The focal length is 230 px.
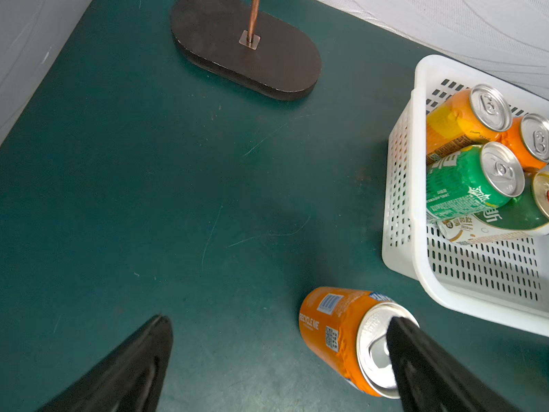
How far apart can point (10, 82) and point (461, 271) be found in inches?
23.33

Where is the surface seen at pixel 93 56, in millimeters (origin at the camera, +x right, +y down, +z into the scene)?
(-225, -174, 287)

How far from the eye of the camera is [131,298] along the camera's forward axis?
23.3cm

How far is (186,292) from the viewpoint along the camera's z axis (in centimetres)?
24.4

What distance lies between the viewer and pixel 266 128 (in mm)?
311

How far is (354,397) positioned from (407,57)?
49.2 cm

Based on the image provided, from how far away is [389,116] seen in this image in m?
0.360

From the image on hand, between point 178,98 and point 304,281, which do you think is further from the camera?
point 178,98

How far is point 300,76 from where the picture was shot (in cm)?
32.5

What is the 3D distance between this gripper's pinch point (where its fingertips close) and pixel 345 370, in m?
0.100

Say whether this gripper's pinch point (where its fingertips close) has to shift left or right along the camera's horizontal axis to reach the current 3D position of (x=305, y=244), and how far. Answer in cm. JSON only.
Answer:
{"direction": "right", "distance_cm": 3.5}

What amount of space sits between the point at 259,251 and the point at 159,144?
168 mm

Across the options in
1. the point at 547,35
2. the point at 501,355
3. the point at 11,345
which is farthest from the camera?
the point at 547,35

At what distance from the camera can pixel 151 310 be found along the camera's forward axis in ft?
0.766

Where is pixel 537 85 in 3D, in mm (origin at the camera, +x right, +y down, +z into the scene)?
(541, -232, 453)

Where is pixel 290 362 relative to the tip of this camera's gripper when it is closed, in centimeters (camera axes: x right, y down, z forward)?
(1.5, 10.6, 15.0)

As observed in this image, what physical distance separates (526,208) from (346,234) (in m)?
0.178

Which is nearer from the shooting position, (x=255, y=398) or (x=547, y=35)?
(x=255, y=398)

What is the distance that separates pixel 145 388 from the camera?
0.085 metres

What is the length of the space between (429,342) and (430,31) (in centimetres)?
53.2

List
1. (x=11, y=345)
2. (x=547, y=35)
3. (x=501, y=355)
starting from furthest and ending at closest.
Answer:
(x=547, y=35)
(x=501, y=355)
(x=11, y=345)

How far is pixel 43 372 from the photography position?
0.207m

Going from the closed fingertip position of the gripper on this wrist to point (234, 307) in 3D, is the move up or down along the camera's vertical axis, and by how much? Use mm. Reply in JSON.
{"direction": "down", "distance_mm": 53}

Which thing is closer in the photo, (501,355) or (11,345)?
(11,345)

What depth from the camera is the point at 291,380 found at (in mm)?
242

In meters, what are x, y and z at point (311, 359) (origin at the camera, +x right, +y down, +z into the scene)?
(0.040, 0.154, 0.251)

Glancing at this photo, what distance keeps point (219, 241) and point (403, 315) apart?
18.6 cm
